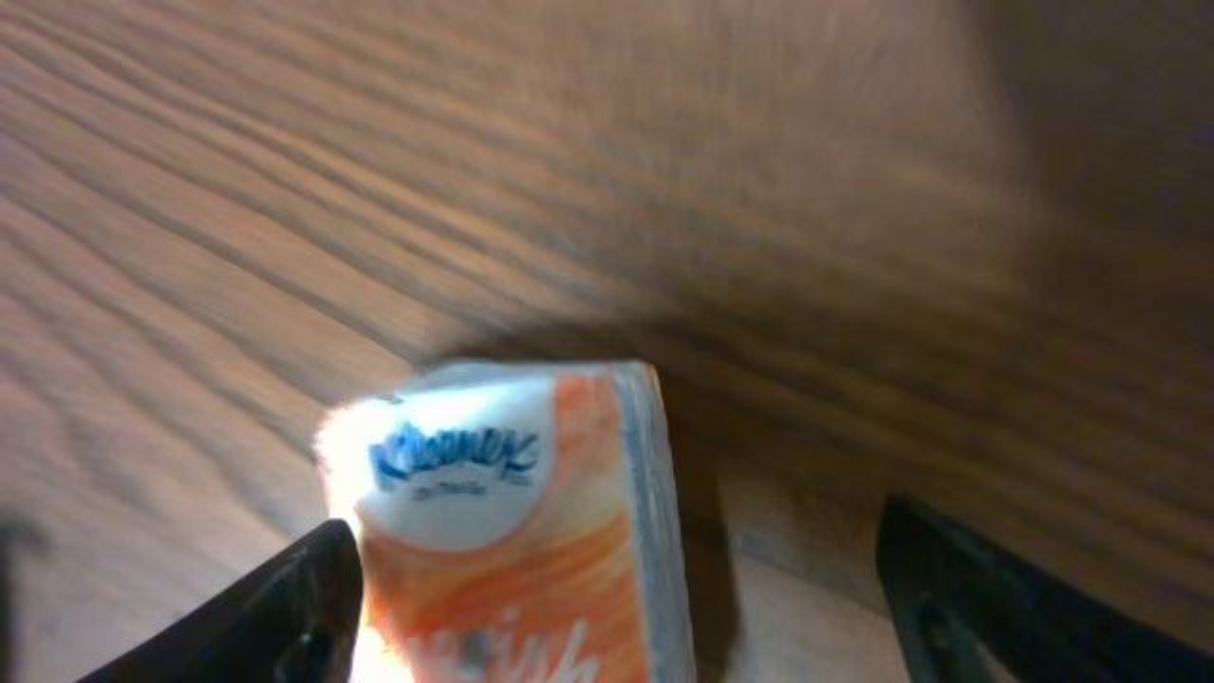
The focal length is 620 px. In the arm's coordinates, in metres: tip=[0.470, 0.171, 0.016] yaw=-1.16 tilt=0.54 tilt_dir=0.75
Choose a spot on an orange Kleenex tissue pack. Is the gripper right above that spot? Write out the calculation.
Orange Kleenex tissue pack: at (499, 477)
Spot straight below the gripper: (600, 564)
Gap right in the picture ≈ -0.015 m
Gap up in the picture ≈ 0.014 m
Picture right, in the arm's axes = (cos(yaw), sin(yaw)) = (cos(-1.16), sin(-1.16)) = (0.399, -0.917)
Picture up, in the arm's axes = (-sin(yaw), cos(yaw)) = (0.917, 0.399)
Move = gap right * picture right + gap up * picture up = -0.015 * (0.399, -0.917) + 0.014 * (0.917, 0.399) = (0.007, 0.019) m
New position = tip + move = (0.470, 0.171) + (0.007, 0.019) = (0.477, 0.190) m
Distance to move = sqrt(0.007^2 + 0.019^2) = 0.02025 m
Lined up (within 0.02 m)? 0.02025 >= 0.02, so no
